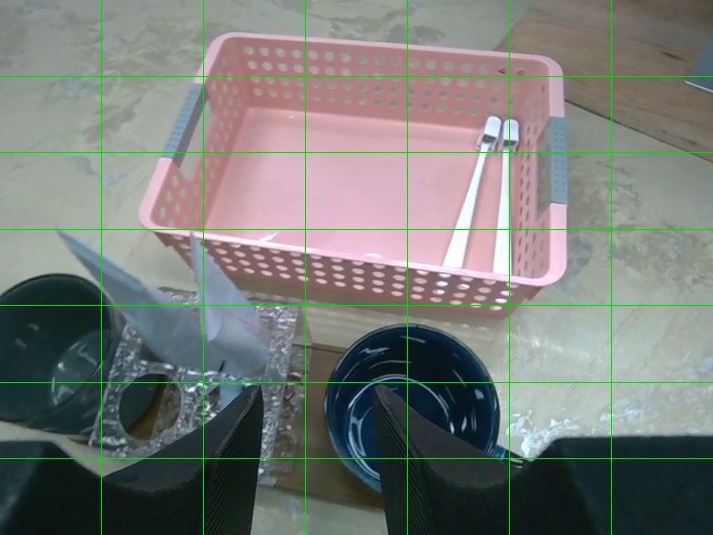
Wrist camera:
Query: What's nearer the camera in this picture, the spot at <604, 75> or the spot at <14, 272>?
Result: spot at <14, 272>
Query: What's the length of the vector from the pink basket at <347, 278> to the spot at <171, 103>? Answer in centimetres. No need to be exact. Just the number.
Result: 30
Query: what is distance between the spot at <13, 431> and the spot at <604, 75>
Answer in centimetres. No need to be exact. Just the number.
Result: 61
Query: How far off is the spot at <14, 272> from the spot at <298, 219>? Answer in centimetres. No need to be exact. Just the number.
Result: 26
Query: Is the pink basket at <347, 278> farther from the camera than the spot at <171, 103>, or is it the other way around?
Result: spot at <171, 103>
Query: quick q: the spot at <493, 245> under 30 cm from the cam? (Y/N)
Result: N.
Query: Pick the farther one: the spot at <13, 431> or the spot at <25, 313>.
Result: spot at <13, 431>
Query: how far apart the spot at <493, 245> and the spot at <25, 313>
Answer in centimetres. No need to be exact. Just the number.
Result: 35
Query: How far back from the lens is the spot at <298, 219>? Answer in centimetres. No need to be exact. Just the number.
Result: 43
